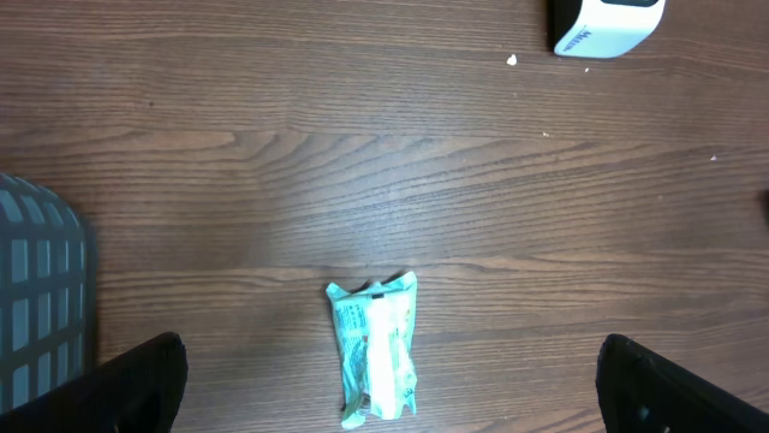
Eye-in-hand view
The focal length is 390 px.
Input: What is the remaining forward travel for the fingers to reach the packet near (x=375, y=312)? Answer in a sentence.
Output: Counting only the direction the gripper points, the packet near (x=375, y=312) is ahead of the jaw tips by 19.1 cm.
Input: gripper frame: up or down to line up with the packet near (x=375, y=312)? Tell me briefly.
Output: It's down.
